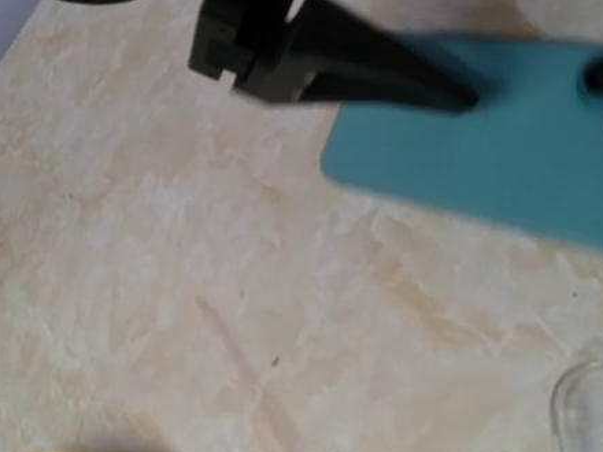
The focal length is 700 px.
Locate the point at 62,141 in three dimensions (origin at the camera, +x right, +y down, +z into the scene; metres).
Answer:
(-0.171, -0.060, 0.482)

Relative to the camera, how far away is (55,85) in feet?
1.71

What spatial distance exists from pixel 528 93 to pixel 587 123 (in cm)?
2.8

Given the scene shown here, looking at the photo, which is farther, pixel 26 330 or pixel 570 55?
pixel 26 330

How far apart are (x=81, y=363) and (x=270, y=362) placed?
0.14 meters

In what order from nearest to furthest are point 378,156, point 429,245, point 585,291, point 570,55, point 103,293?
point 585,291
point 570,55
point 429,245
point 378,156
point 103,293

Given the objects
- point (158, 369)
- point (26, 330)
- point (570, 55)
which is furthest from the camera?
point (26, 330)

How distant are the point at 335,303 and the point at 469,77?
0.10 metres

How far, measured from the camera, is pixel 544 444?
8.35 inches

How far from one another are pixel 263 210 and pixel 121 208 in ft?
0.39

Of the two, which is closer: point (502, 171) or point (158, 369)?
point (502, 171)

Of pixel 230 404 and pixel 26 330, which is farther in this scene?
pixel 26 330

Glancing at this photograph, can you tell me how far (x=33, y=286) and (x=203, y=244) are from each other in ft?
0.54

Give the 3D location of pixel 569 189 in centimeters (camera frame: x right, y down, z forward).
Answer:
(9.0, -1.2, 22.6)

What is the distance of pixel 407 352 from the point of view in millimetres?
255

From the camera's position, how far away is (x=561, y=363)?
0.713ft

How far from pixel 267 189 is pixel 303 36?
0.13 m

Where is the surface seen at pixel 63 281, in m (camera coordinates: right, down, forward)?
(-0.148, 0.035, 0.422)

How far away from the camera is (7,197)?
513 millimetres

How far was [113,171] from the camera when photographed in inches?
16.71

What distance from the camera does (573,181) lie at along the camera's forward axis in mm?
226

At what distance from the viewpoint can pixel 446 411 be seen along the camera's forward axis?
238 mm

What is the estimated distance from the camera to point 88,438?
1.176 ft
